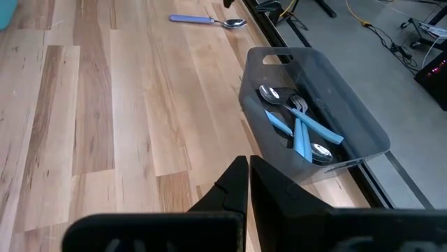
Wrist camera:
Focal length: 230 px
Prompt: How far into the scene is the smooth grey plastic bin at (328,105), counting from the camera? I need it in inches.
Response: ~14.7 in.

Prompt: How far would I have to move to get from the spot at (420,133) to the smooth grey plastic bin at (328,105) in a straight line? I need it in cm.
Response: ~205.1 cm.

